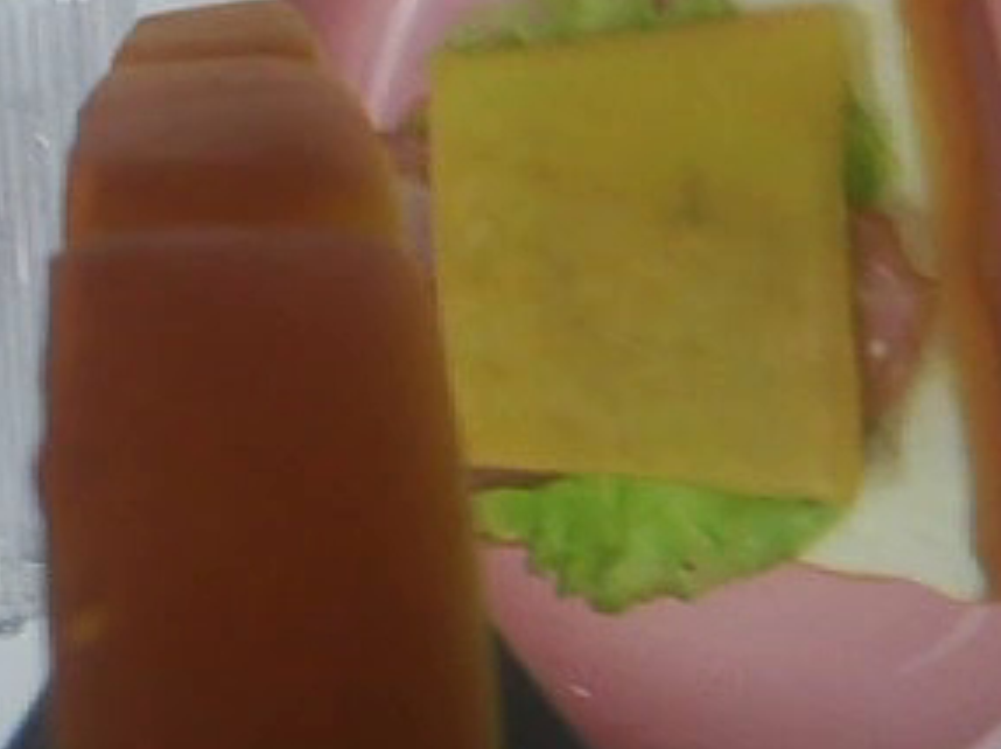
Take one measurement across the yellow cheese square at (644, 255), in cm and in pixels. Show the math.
Real size ≈ 7.9 cm
Endpoints: (638, 34), (650, 474)
Apparent size = √((650 − 638)² + (474 − 34)²) = 440 px
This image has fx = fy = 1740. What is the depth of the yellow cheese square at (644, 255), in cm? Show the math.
Distance from the camera = focal length × real size / apparent size = 1740 × 7.9 / 440 = 31.2 cm
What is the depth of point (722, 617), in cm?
33.7
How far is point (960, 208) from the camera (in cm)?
28.5
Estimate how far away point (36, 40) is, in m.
0.51
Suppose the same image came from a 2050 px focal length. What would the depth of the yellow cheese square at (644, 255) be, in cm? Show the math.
Distance from the camera = focal length × real size / apparent size = 2050 × 7.9 / 440 = 36.8 cm
